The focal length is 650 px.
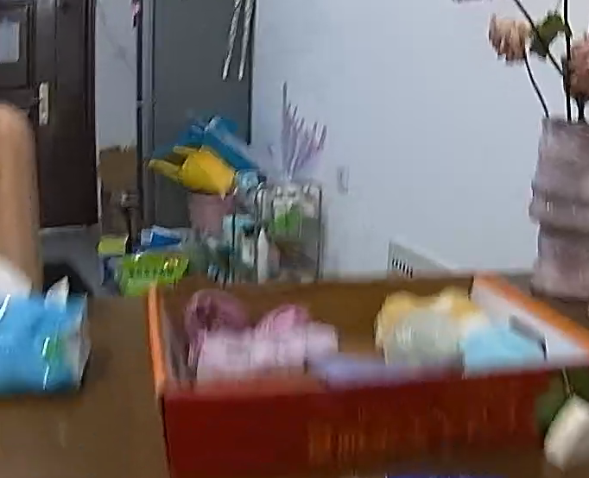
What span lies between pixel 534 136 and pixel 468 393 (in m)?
0.930

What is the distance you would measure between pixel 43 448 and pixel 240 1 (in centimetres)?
292.1

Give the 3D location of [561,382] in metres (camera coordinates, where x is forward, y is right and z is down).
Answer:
(0.413, 0.186, 0.094)

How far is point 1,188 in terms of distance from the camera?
55.5 centimetres

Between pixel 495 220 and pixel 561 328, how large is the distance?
2.901ft

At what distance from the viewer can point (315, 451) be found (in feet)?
1.244

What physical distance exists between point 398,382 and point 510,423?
9.8cm

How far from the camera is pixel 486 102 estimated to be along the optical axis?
1.342m

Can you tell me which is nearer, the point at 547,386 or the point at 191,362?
the point at 547,386

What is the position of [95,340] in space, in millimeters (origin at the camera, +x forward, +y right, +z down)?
(606, -195, 96)

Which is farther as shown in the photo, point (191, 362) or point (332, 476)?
point (191, 362)

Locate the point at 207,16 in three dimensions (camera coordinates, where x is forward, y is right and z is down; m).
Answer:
(3.001, -0.412, -1.093)

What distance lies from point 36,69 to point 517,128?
396.2 cm

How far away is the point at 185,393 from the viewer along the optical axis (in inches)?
13.88

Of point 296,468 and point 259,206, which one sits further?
point 259,206

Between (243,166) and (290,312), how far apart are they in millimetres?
2149

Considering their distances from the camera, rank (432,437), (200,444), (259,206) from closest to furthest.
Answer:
(200,444) < (432,437) < (259,206)

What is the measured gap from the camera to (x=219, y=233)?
269.0cm

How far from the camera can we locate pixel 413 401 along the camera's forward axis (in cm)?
38.6

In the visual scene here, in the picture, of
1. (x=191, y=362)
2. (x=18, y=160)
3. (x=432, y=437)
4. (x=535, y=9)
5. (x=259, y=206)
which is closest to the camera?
(x=432, y=437)

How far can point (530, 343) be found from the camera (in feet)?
1.607

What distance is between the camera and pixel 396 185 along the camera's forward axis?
5.775ft

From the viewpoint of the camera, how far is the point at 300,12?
2.432 meters
